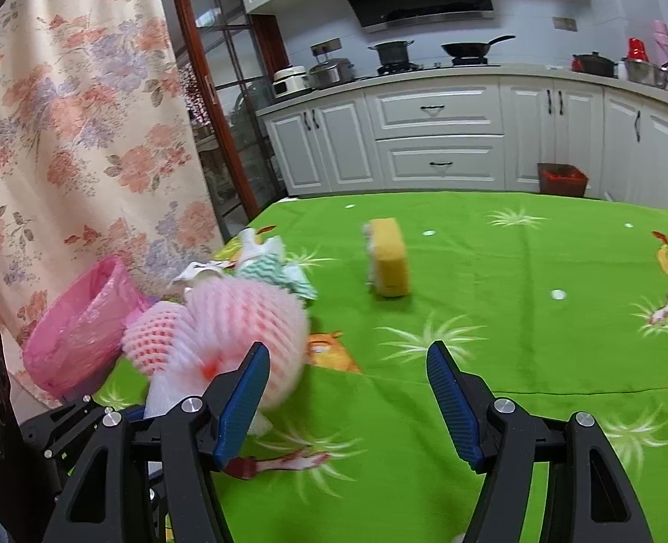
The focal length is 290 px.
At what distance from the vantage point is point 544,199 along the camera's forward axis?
12.02 inches

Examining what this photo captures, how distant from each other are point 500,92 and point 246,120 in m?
1.740

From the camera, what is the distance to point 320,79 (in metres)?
1.643

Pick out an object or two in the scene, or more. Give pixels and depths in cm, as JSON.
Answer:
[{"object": "yellow rectangular sponge", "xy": [387, 258], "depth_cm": 22.2}]

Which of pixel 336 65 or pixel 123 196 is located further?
pixel 336 65

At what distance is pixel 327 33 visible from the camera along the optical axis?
1675mm

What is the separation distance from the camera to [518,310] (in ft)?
0.640

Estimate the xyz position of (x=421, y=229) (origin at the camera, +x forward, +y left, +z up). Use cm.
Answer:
(32.3, -10.0, 4.8)

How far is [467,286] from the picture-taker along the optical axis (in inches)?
9.18

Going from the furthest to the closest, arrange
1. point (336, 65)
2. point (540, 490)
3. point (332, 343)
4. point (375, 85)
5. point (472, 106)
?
point (336, 65), point (375, 85), point (472, 106), point (332, 343), point (540, 490)

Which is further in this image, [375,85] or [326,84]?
[326,84]

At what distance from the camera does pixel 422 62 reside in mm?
1549

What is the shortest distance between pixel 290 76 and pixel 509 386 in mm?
2124

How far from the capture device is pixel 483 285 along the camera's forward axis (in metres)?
0.228

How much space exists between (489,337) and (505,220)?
0.572 feet

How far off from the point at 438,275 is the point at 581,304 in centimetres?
13.5

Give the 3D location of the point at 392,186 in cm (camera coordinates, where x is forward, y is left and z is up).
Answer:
(172.7, -35.4, 52.2)

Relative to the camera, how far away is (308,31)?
5.619ft
